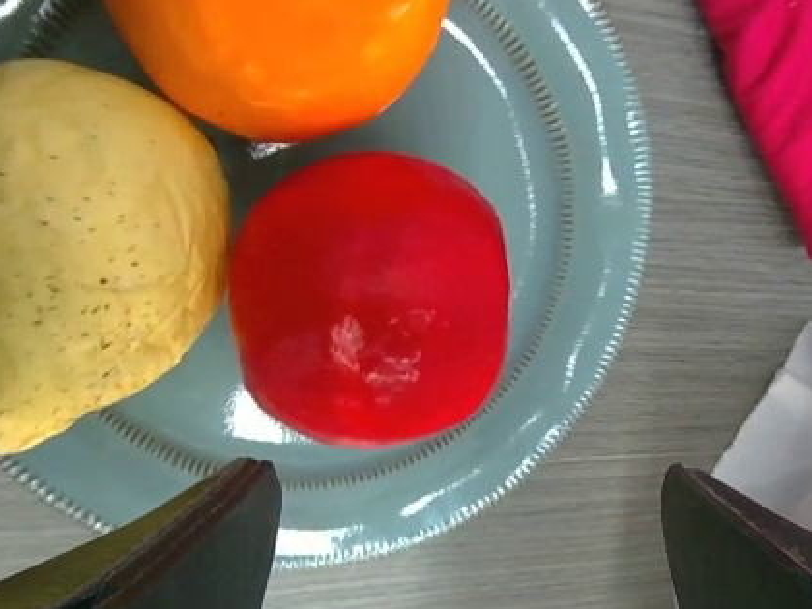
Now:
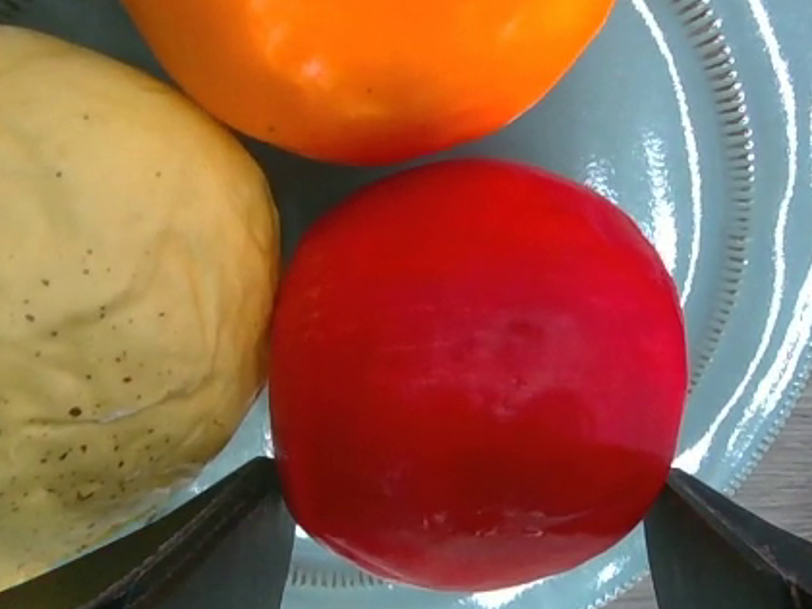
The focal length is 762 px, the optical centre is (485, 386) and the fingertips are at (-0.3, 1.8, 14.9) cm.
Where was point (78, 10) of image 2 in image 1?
[87, 55]
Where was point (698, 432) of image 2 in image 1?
[558, 360]
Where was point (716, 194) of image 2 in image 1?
[546, 175]
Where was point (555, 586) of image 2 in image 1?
[460, 493]
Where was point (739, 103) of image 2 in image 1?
[554, 108]
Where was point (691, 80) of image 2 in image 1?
[517, 95]
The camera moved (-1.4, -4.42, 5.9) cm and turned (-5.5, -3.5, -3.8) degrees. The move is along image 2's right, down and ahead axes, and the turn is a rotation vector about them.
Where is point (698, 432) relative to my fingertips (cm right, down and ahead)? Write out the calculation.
Same point in image 1: (558, 360)
Lens distortion: small
With the camera's turn undone = (558, 360) rotated by (5.5, 3.5, 3.8) degrees = (610, 292)
Shift in y = 292 - 432 = -140 px
Pixels from centre = 292 - 386 = -94 px
Depth = (focal length · move down - pixels from centre · move ahead) / shift = (762 · (-4.42) - (-94) · 5.9) / (-140) = (-3368.04 - (-554.6)) / (-140) = -2813.44 / (-140) = 20.1 cm
Right of the camera = (x - centre x) · depth / focal length = (698 - 485) · 20.1 / 762 = 5.6 cm
Down from the camera = (y - centre y) · depth / focal length = (432 - 386) · 20.1 / 762 = 1.2 cm
From the fingertips = (right, down, depth) - fingertips = (5.6, 1.2, 20.1) - (-0.3, 1.8, 14.9) = (5.9, -0.6, 5.2) cm
If I closed now, would that point be between the fingertips? no
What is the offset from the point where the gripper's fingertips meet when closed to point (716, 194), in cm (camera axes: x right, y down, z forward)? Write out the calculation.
Same point in image 1: (546, 175)
Lens distortion: small
With the camera's turn undone = (546, 175) rotated by (5.5, 3.5, 3.8) degrees = (613, 98)
Shift in x = 613 - 716 = -103 px
Pixels from centre = 613 - 485 = 128 px
Depth = (focal length · move right - pixels from centre · move ahead) / shift = (762 · (-1.4) - 128 · 5.9) / (-103) = (-1066.8 - 755.2) / (-103) = -1822 / (-103) = 17.7 cm
Right of the camera = (x - centre x) · depth / focal length = (716 - 485) · 17.7 / 762 = 5.4 cm
Down from the camera = (y - centre y) · depth / focal length = (194 - 386) · 17.7 / 762 = -4.5 cm
From the fingertips = (right, down, depth) - fingertips = (5.4, -4.5, 17.7) - (-0.3, 1.8, 14.9) = (5.7, -6.3, 2.8) cm
If I closed now, would that point be between the fingertips? no
